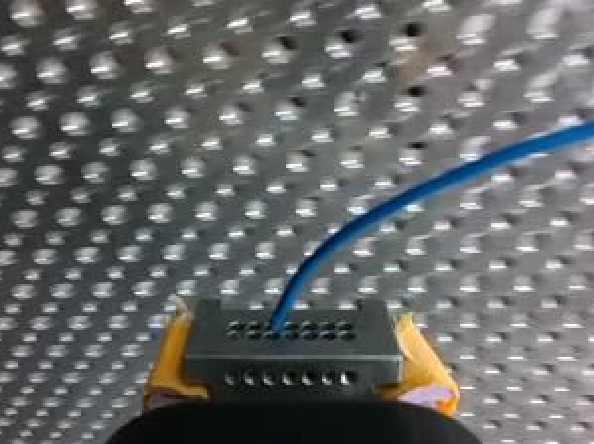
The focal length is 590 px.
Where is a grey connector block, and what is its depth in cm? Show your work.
Pixel: (332, 358)
Edge pixels: (186, 349), (397, 349)
Span in pixels = 397 - 186 = 211 px
Actual span ≈ 4.0 cm
Depth = focal length · actual span / span in pixels = 590 · 4.0 / 211 = 11.2 cm
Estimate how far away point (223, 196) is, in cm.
22.7
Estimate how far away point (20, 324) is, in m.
0.292
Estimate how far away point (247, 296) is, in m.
0.259
